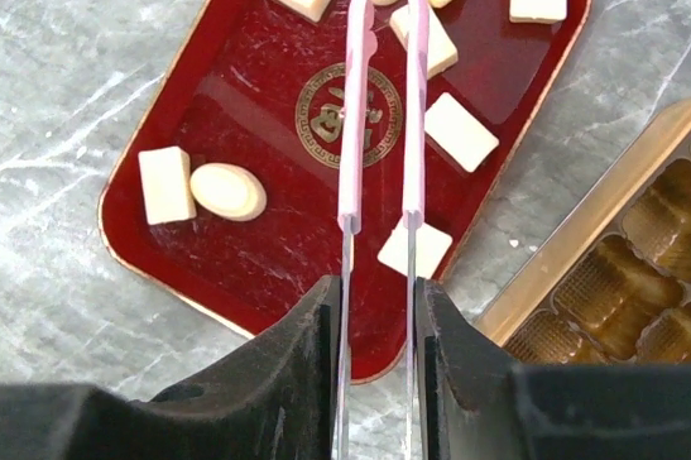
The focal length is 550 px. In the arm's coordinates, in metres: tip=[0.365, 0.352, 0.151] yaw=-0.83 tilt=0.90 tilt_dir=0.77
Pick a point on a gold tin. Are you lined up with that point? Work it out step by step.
Gold tin: at (670, 278)
Going straight down, the gripper lands at: (406, 267)
Gap right in the picture ~ 0.114 m
Gap up in the picture ~ -0.003 m
Picture right, in the arm's axes = (cos(yaw), sin(yaw)) = (cos(-0.83), sin(-0.83)) = (0.675, -0.738)
Picture up, in the arm's axes = (-sin(yaw), cos(yaw)) = (0.738, 0.675)
Move = gap right * picture right + gap up * picture up = 0.114 * (0.675, -0.738) + (-0.003) * (0.738, 0.675) = (0.075, -0.086) m
Goal = tip + move = (0.365, 0.352) + (0.075, -0.086) = (0.440, 0.266) m
Length of the move = sqrt(0.075**2 + (-0.086)**2) = 0.114 m
Lined up (within 0.02 m)? 0.114 >= 0.02, so no
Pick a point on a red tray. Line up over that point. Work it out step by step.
Red tray: at (245, 105)
Going straight down, the gripper lands at: (406, 267)
Gap right in the picture ~ -0.083 m
Gap up in the picture ~ 0.084 m
Picture right, in the arm's axes = (cos(yaw), sin(yaw)) = (cos(-0.83), sin(-0.83)) = (0.675, -0.738)
Picture up, in the arm's axes = (-sin(yaw), cos(yaw)) = (0.738, 0.675)
Move = gap right * picture right + gap up * picture up = -0.083 * (0.675, -0.738) + 0.084 * (0.738, 0.675) = (0.006, 0.118) m
Goal = tip + move = (0.365, 0.352) + (0.006, 0.118) = (0.371, 0.470) m
Length of the move = sqrt(0.006**2 + 0.118**2) = 0.118 m
Lined up to begin with (within 0.02 m)? 0.118 >= 0.02, so no
